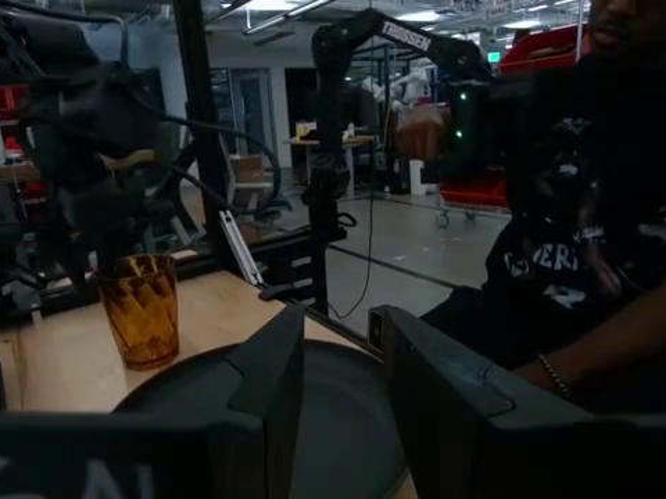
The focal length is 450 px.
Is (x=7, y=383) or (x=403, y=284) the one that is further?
(x=403, y=284)

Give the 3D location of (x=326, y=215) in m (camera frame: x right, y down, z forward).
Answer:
(-0.014, -0.071, 0.937)

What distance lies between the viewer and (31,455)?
1.26 inches

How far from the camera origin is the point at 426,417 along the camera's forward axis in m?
0.080

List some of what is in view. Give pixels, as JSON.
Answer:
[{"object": "person", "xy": [613, 208]}]

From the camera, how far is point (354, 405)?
1.308 ft

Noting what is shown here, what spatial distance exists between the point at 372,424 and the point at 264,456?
0.338m

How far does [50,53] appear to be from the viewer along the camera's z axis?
1.280 ft

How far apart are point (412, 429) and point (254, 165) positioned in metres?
2.819

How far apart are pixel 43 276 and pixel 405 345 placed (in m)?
0.834

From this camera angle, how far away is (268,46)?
4.805 meters

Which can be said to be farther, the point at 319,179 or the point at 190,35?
the point at 319,179

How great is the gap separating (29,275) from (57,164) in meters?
0.364

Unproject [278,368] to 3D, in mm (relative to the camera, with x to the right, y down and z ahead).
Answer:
(-9, 19, 72)

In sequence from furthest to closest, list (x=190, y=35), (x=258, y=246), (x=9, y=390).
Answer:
(x=258, y=246) → (x=190, y=35) → (x=9, y=390)

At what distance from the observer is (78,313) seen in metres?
0.645

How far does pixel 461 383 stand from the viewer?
0.069m

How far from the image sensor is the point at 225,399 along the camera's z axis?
61 millimetres
